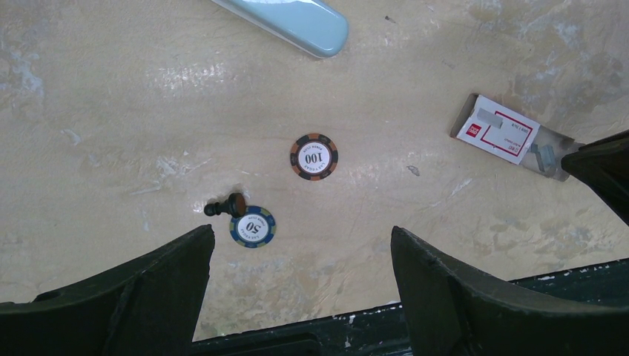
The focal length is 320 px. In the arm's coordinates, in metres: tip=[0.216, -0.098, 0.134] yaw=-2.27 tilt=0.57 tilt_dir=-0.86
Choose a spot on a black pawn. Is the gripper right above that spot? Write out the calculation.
Black pawn: pixel (232, 207)
Spot straight below the gripper: (292, 169)
Error right in the picture: about -0.048 m
Error up in the picture: about -0.026 m
Picture right, in the arm's axes = (cos(yaw), sin(yaw)) = (cos(-2.27), sin(-2.27)) = (-0.644, -0.765)
Picture up, in the arm's axes = (-sin(yaw), cos(yaw)) = (0.765, -0.644)
Move = error right * picture right + error up * picture up = -0.048 * (-0.644, -0.765) + (-0.026) * (0.765, -0.644) = (0.011, 0.053) m
Target = tip + move = (0.216, -0.098) + (0.011, 0.053) = (0.227, -0.045) m
Length of the move = sqrt(0.011^2 + 0.053^2) = 0.054 m
Lined up (within 0.02 m)? 0.054 >= 0.02, so no
